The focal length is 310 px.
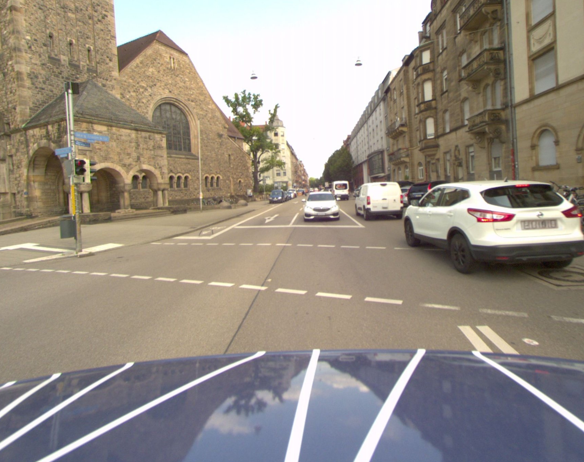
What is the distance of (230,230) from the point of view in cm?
1534

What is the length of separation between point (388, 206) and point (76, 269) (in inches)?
441

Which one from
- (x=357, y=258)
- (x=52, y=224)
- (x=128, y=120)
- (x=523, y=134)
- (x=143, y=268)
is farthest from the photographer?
(x=128, y=120)

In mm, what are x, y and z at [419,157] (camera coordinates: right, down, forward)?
(14412, -8233, 33107)

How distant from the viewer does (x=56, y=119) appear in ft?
65.7

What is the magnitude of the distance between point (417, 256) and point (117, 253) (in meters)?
9.94

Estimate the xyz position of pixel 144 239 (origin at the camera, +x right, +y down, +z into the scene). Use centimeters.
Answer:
(-614, 29, 1381)

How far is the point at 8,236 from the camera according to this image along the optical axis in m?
17.3

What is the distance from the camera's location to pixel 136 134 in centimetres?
2339

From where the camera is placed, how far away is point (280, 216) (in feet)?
66.2

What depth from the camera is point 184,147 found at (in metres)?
37.1

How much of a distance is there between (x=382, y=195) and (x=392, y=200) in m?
0.50

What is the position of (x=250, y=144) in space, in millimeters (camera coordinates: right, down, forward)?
(-8797, -18871, 66984)

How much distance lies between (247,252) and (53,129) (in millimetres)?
18873

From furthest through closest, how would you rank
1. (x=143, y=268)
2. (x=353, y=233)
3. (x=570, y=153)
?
(x=570, y=153), (x=353, y=233), (x=143, y=268)

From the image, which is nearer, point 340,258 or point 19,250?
point 340,258

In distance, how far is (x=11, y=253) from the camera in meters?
12.7

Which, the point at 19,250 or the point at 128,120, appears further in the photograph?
the point at 128,120

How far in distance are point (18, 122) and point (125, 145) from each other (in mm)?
7236

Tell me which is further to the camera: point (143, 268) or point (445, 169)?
point (445, 169)

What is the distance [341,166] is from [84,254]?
68.8 metres

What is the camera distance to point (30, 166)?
2249 centimetres

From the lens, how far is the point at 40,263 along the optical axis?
35.1 ft
